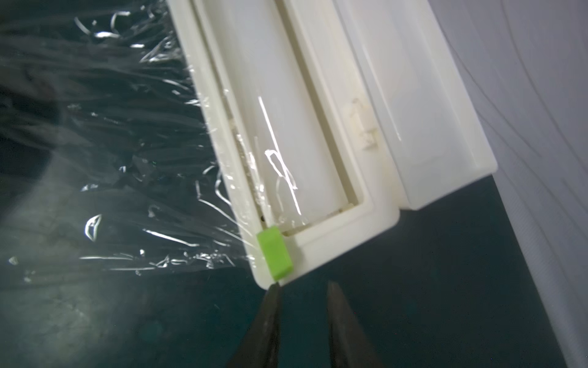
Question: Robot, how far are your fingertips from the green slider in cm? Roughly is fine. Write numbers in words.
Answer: three centimetres

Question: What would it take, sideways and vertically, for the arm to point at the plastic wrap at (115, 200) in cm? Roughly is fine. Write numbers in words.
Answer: left fourteen centimetres; up one centimetre

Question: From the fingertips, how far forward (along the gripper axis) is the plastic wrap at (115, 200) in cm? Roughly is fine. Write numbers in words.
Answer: seven centimetres

